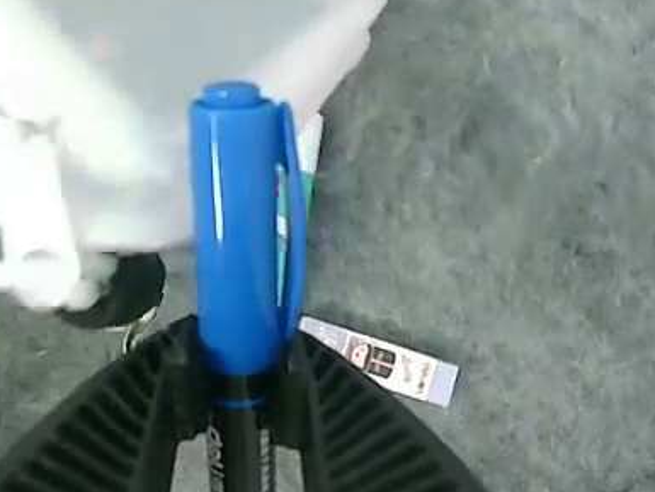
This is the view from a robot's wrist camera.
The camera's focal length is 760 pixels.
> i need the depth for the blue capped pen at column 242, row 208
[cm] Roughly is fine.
Measured from the camera, the blue capped pen at column 242, row 208 is 11 cm away.
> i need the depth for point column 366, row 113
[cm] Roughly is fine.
Measured from the camera, point column 366, row 113 is 29 cm away.
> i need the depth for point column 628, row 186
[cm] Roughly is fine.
Measured from the camera, point column 628, row 186 is 30 cm away.
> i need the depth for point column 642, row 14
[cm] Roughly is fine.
Measured from the camera, point column 642, row 14 is 30 cm away.
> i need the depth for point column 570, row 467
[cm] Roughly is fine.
Measured from the camera, point column 570, row 467 is 30 cm away.
